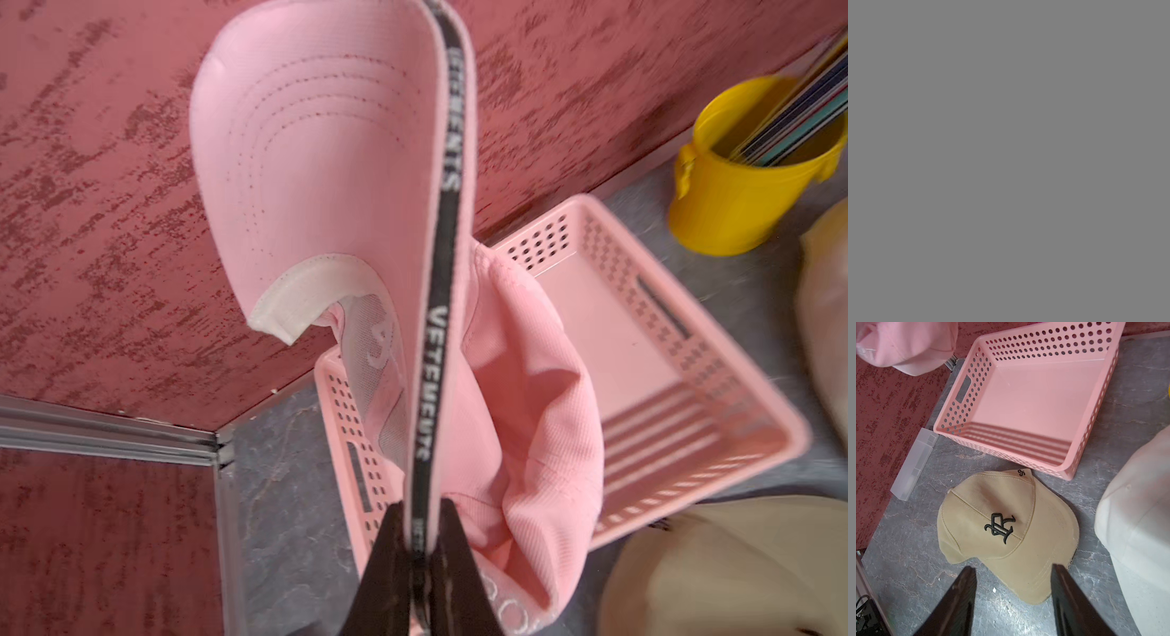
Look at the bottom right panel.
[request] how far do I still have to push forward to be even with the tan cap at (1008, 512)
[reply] Something like 0.167 m.
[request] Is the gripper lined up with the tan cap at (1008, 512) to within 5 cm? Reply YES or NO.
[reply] NO.
